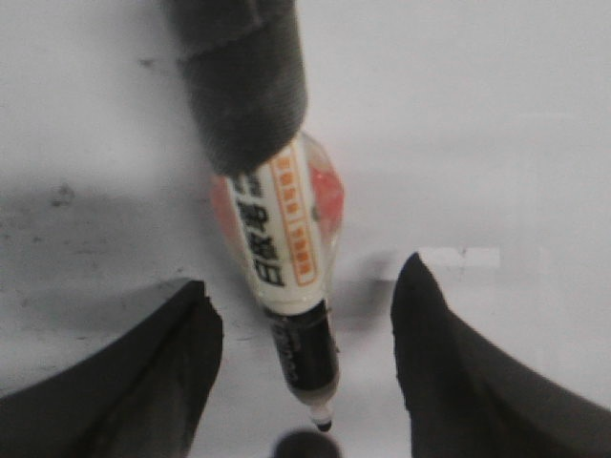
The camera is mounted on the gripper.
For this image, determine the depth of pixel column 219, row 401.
162 millimetres
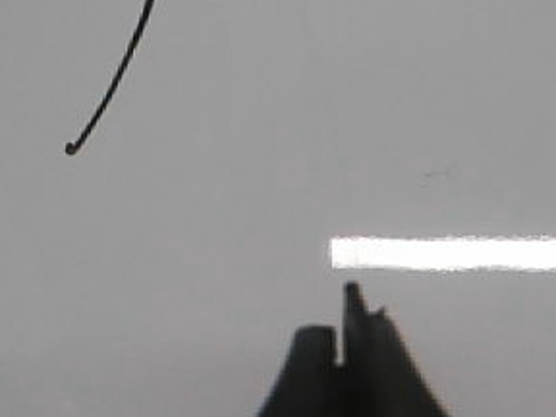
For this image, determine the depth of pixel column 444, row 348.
326 millimetres
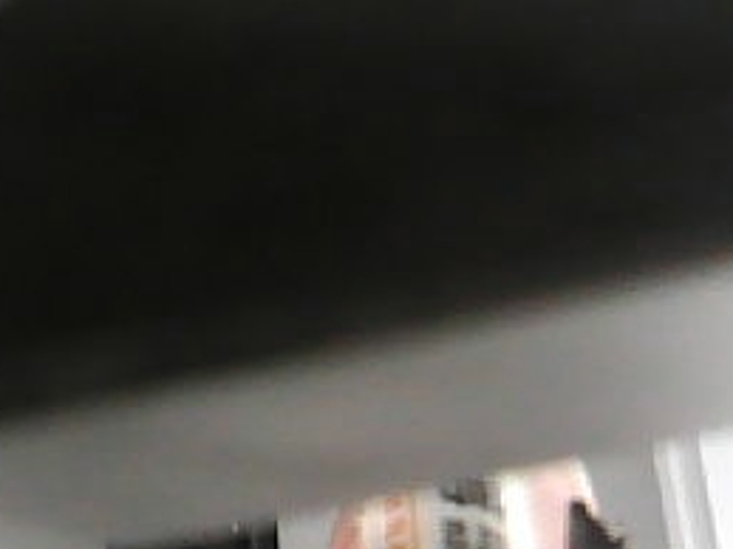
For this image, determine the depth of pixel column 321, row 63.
126 millimetres
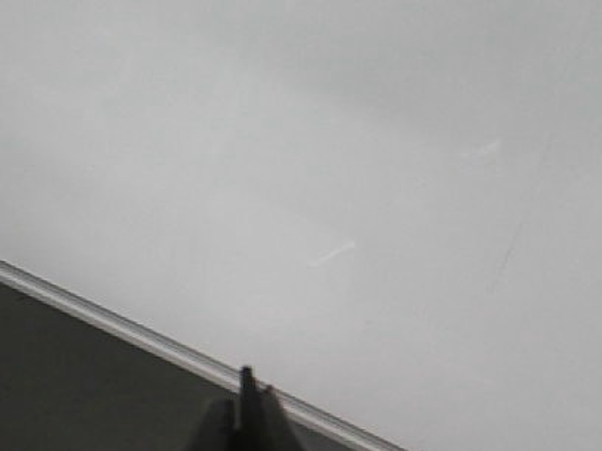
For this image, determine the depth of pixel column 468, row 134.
354 millimetres
